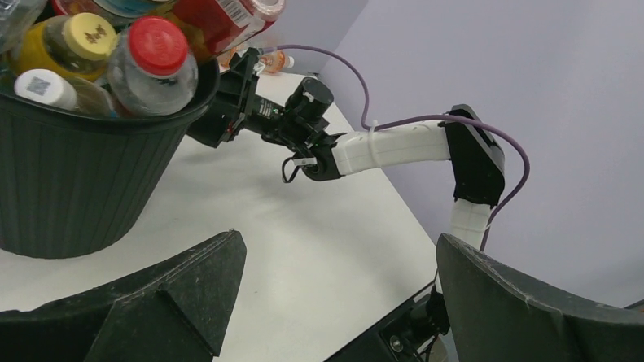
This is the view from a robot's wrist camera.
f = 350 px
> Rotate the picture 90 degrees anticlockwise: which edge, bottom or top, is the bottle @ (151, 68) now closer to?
Bottom.
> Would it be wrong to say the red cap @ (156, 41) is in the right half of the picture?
Yes.
